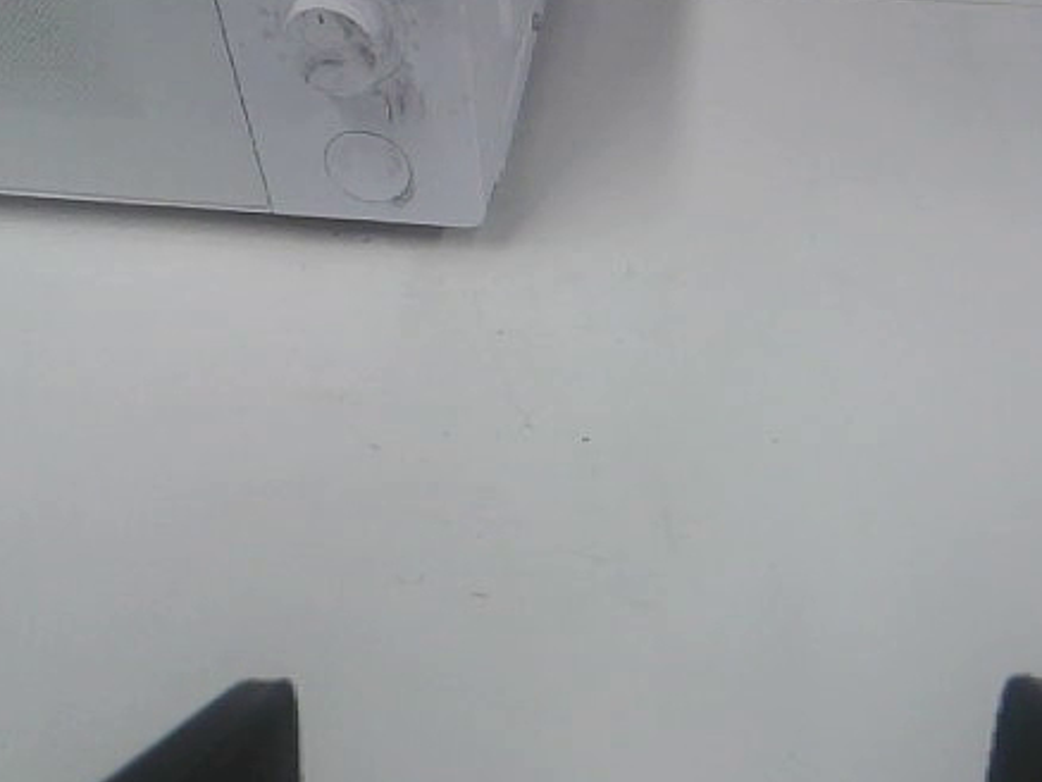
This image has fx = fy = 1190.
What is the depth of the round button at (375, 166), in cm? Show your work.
True size ≈ 3.4 cm
Endpoints: (327, 166), (408, 166)
Size in pixels = 408 - 327 = 81 px
Depth = focal length · true size / size in pixels = 1190 · 3.4 / 81 = 50.0 cm
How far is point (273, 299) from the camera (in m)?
0.512
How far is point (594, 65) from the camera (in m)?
0.633
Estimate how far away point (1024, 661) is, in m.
0.408
